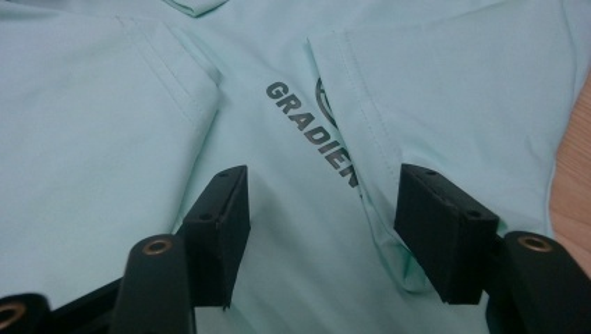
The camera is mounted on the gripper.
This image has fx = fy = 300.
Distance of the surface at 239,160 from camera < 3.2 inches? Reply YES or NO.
NO
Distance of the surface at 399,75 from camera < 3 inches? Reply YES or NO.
NO
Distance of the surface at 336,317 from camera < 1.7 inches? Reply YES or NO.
NO
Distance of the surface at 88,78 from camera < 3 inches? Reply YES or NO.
NO
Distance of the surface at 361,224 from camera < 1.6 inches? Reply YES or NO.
NO
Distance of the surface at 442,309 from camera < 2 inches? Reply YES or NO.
NO
